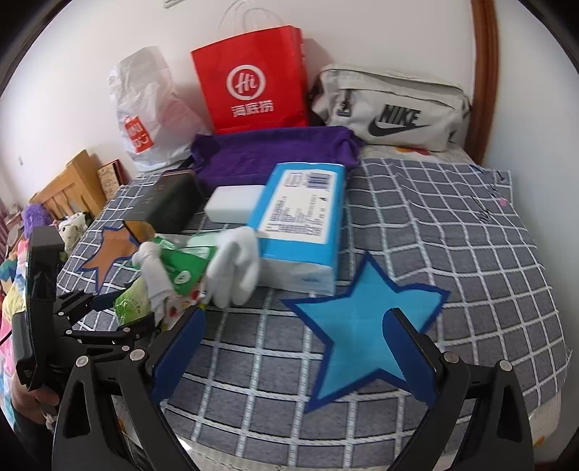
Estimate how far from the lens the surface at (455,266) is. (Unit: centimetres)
The depth is 21.0 centimetres.
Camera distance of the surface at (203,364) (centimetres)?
18.1 centimetres.
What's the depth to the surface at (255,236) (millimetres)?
Roughly 187 millimetres.
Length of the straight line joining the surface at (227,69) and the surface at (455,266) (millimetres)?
It comes to 538 millimetres.
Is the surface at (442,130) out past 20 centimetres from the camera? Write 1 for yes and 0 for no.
1
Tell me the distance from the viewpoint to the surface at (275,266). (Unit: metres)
0.194 metres or so.
